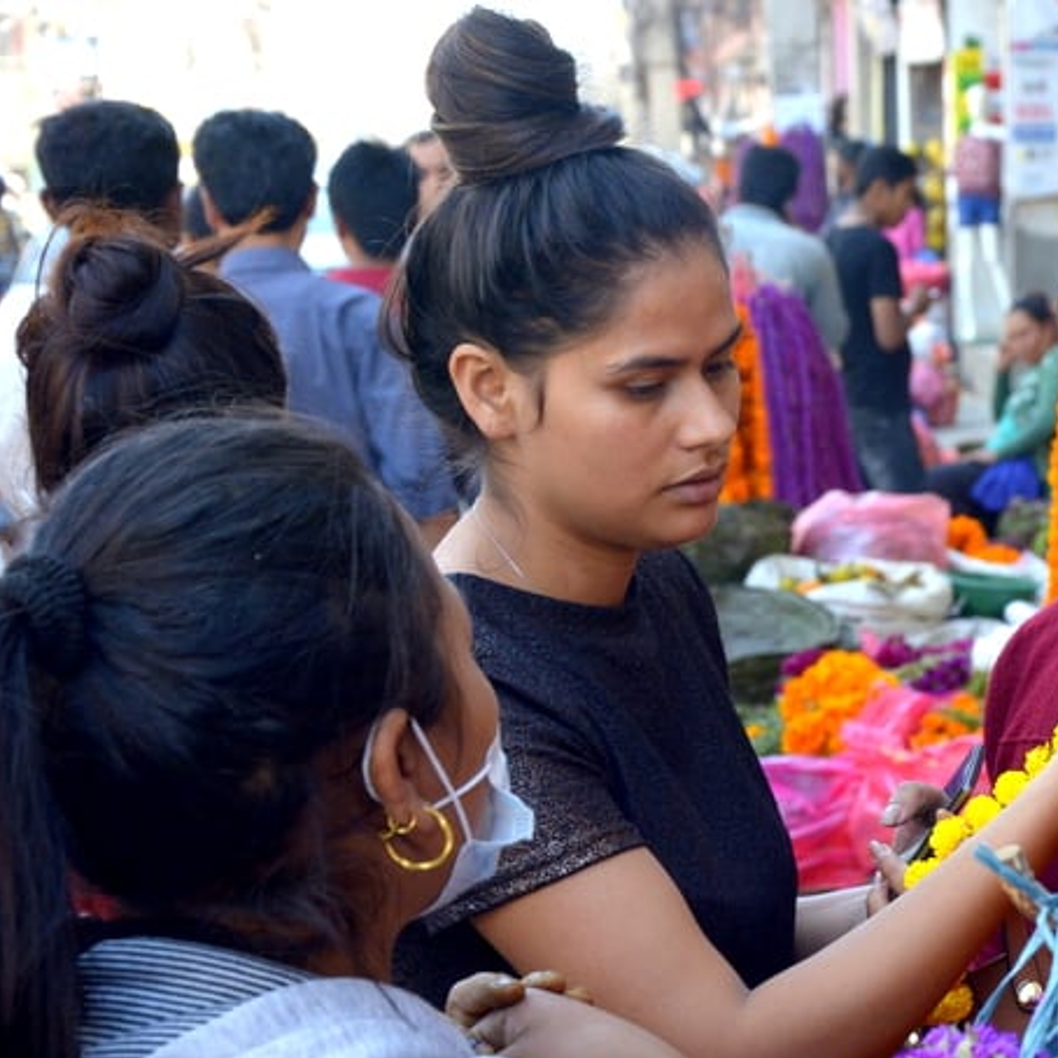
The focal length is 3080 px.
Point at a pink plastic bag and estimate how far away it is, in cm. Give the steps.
Location: (856, 788)
Opposite edges: (798, 886), (930, 695)
Apparent size = √((930 - 798)² + (886 - 695)²) = 232 px
True size ≈ 30.0 cm
Distance from the camera = focal length · true size / apparent size = 3080 · 30.0 / 232 = 398.3 cm
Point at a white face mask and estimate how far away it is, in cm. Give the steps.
Location: (497, 816)
Opposite edges: (413, 721), (490, 877)
Apparent size = √((490 - 413)² + (877 - 721)²) = 174 px
True size ≈ 11.3 cm
Distance from the camera = focal length · true size / apparent size = 3080 · 11.3 / 174 = 200.0 cm
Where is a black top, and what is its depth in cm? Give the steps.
Location: (621, 767)
Opposite edges: (588, 982), (597, 609)
Apparent size = √((597 - 588)² + (982 - 609)²) = 373 px
True size ≈ 27.5 cm
Distance from the camera = focal length · true size / apparent size = 3080 · 27.5 / 373 = 227.1 cm
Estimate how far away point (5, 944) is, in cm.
173.5
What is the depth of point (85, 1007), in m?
1.777
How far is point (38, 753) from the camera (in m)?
1.753
